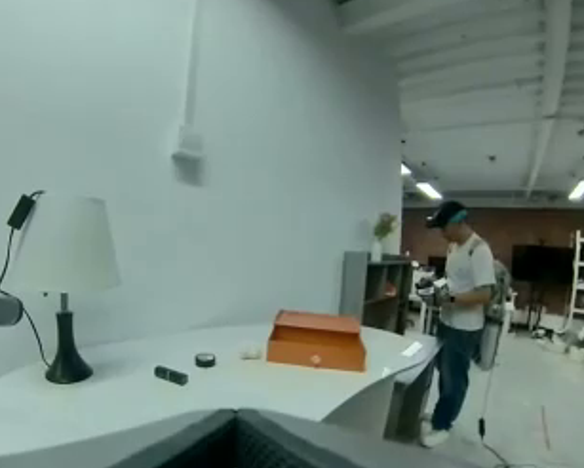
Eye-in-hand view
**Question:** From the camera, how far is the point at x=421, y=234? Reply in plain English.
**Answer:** 16.7 ft or so.

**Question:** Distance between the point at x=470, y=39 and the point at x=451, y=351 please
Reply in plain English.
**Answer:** I'd say 7.2 ft.

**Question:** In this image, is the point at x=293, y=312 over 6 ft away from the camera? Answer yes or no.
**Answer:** No

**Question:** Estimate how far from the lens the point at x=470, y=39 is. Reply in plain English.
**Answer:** Estimated at 5.9 ft.

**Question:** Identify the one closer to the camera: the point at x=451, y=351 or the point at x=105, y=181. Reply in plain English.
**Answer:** I'd say the point at x=105, y=181.

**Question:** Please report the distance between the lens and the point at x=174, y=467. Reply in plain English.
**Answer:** I'd say 0.2 ft.

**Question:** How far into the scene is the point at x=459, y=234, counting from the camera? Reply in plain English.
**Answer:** Roughly 5.9 ft from the viewpoint.

